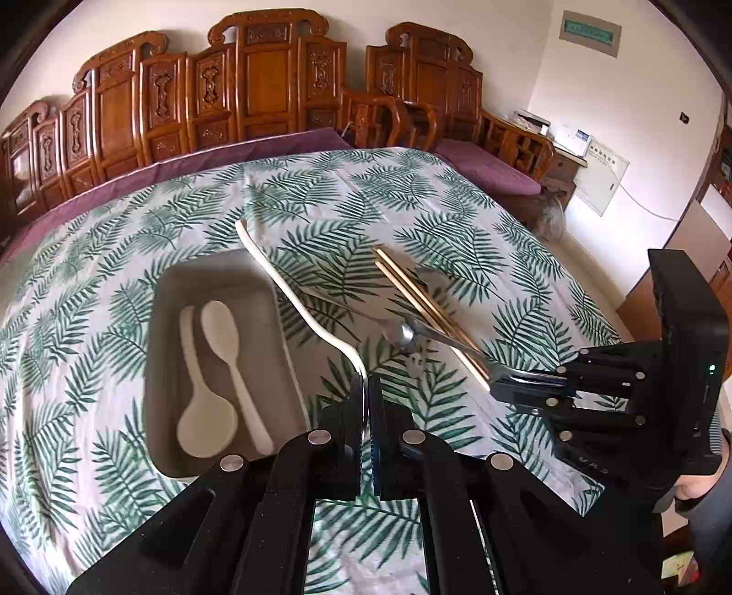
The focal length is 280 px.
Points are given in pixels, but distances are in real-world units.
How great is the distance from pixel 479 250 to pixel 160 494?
49.6 centimetres

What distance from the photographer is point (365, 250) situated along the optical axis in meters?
0.365

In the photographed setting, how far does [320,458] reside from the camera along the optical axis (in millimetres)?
76

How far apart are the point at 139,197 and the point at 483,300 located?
67.2cm

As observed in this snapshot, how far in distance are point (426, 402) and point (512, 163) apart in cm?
138.9

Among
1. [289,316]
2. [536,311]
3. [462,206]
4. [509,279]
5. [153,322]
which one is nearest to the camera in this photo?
[153,322]

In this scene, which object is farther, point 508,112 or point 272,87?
point 508,112

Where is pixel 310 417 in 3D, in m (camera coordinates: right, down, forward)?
(-0.045, 0.087, 0.218)

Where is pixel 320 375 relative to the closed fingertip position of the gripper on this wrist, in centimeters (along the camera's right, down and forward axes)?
(-4.0, 2.2, 11.5)

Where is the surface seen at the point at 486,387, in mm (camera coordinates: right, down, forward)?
(120, 76, 255)

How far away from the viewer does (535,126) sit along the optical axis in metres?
1.221

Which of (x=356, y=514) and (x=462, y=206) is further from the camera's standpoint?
(x=462, y=206)

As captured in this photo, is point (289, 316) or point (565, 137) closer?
point (289, 316)

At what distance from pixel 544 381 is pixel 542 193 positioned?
127.4 cm

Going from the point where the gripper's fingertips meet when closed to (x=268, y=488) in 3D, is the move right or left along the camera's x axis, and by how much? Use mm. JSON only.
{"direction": "left", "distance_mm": 24}

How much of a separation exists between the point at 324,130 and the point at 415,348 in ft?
3.734

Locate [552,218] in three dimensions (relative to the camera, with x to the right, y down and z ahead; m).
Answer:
(1.157, -0.576, 1.395)

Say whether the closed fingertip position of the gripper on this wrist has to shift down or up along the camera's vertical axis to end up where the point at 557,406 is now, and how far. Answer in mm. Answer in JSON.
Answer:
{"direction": "down", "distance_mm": 22}

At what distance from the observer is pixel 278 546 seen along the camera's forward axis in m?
0.041

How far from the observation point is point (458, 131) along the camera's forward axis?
1251 mm

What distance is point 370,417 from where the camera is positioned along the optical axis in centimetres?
9.4

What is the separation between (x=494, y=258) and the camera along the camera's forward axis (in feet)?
1.303

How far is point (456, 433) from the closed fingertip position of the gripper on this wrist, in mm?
143

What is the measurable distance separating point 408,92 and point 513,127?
54.6 cm

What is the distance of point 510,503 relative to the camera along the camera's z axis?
1.96 inches

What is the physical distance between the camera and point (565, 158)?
108.5 cm

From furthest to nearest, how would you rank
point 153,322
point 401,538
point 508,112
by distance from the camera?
point 508,112
point 153,322
point 401,538
